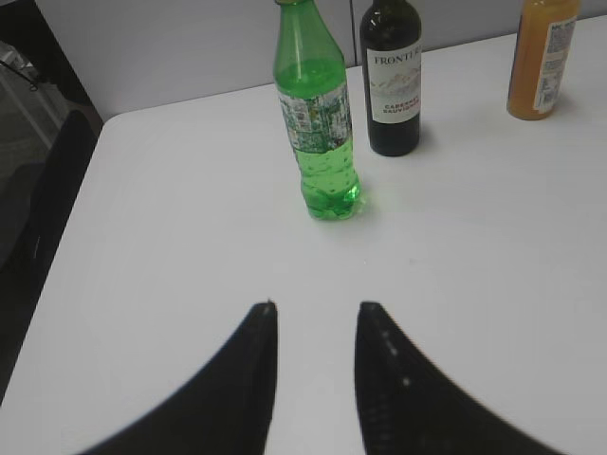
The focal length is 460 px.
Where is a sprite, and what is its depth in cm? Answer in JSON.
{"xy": [319, 123], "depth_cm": 40.5}
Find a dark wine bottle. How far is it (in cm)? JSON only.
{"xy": [393, 81], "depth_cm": 47.7}
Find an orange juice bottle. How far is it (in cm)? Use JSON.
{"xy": [542, 57], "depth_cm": 51.6}
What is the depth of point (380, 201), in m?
0.514
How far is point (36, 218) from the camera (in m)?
0.697
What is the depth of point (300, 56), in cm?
37.3
